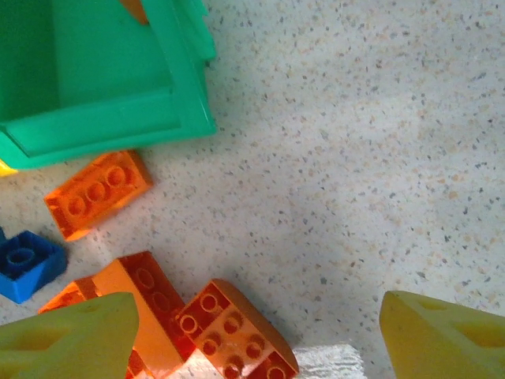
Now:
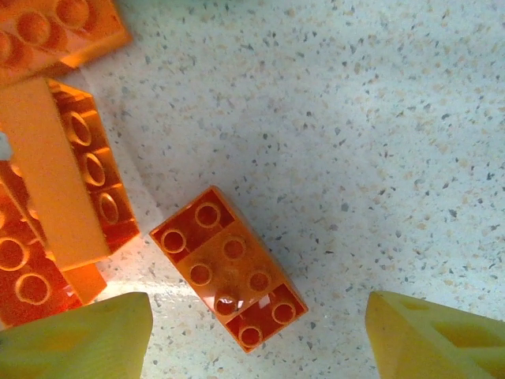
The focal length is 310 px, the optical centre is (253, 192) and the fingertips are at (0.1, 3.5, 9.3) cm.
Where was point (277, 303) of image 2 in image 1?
[269, 368]
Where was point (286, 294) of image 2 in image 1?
[278, 360]
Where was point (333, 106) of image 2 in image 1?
[298, 203]
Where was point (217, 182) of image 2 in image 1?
[222, 273]
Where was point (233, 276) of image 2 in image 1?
[234, 348]
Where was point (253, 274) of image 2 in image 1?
[248, 345]
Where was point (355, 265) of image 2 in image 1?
[343, 329]
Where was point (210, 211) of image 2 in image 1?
[210, 299]
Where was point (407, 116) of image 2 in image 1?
[359, 200]
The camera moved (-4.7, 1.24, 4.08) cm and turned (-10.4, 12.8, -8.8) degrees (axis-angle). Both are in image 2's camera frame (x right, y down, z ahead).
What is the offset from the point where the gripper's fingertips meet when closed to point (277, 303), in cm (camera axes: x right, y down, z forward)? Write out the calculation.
In image 1: (269, 368)
Lens distortion: small
Corrected for the turn = (269, 368) rotated by (10.4, -12.8, 8.8) degrees = (179, 298)
Parallax in x = 179 - 277 = -98 px
Pixels from centre = 179 - 253 = -74 px
Depth = (focal length * move right - pixels from centre * move ahead) / parallax = (310 * (-4.7) - (-74) * 4.08) / (-98) = (-1457 - (-301.92)) / (-98) = -1155.08 / (-98) = 11.8 cm
Right of the camera = (x - centre x) * depth / focal length = (277 - 253) * 11.8 / 310 = 0.9 cm
Down from the camera = (y - centre y) * depth / focal length = (303 - 192) * 11.8 / 310 = 4.2 cm
Offset = (right, down, depth) - fingertips = (0.9, 4.2, 11.8) - (0.1, 3.5, 9.3) = (0.8, 0.7, 2.5) cm
Between the fingers? no
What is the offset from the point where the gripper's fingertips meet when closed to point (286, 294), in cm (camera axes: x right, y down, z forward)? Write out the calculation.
In image 1: (278, 360)
Lens distortion: small
Corrected for the turn = (278, 360) rotated by (10.4, -12.8, 8.8) degrees = (189, 292)
Parallax in x = 189 - 286 = -97 px
Pixels from centre = 189 - 253 = -64 px
Depth = (focal length * move right - pixels from centre * move ahead) / parallax = (310 * (-4.7) - (-64) * 4.08) / (-97) = (-1457 - (-261.12)) / (-97) = -1195.88 / (-97) = 12.3 cm
Right of the camera = (x - centre x) * depth / focal length = (286 - 253) * 12.3 / 310 = 1.3 cm
Down from the camera = (y - centre y) * depth / focal length = (294 - 192) * 12.3 / 310 = 4.0 cm
Offset = (right, down, depth) - fingertips = (1.3, 4.0, 12.3) - (0.1, 3.5, 9.3) = (1.2, 0.5, 3.0) cm
Between the fingers? no
